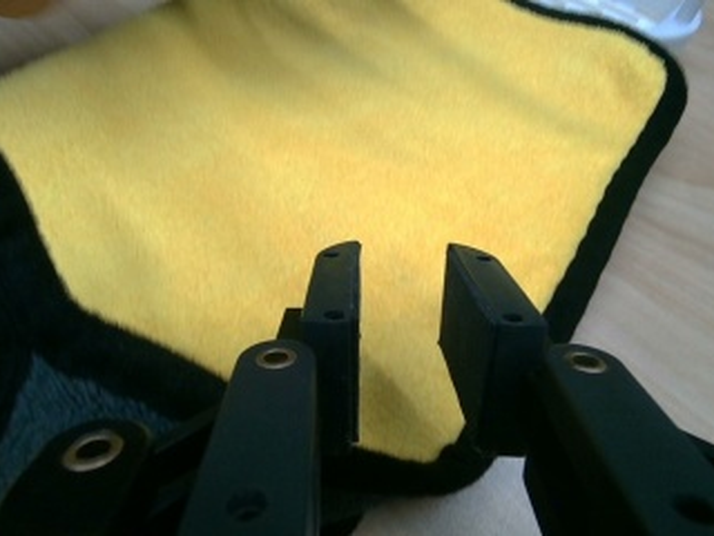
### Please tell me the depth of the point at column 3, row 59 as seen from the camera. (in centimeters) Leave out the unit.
20.6

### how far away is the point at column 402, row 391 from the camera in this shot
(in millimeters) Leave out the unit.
132

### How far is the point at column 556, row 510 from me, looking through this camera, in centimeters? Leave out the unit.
6.1

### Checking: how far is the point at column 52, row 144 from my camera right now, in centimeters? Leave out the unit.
17.1

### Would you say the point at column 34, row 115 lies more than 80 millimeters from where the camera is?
Yes

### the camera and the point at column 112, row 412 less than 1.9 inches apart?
No

